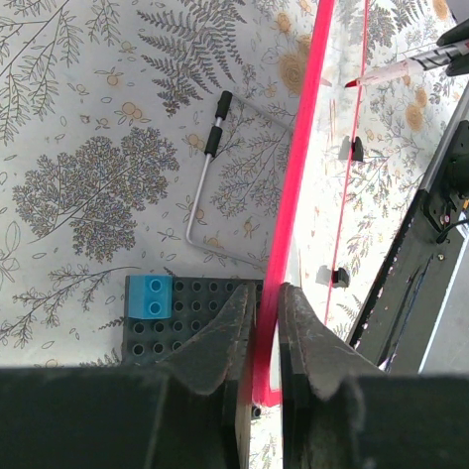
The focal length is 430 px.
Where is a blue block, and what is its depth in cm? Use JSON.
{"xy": [148, 287], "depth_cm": 31.5}
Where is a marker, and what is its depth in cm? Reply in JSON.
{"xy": [434, 58], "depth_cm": 23.4}
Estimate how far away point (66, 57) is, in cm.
31.6
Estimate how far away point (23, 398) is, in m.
0.032
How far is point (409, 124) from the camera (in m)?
0.588
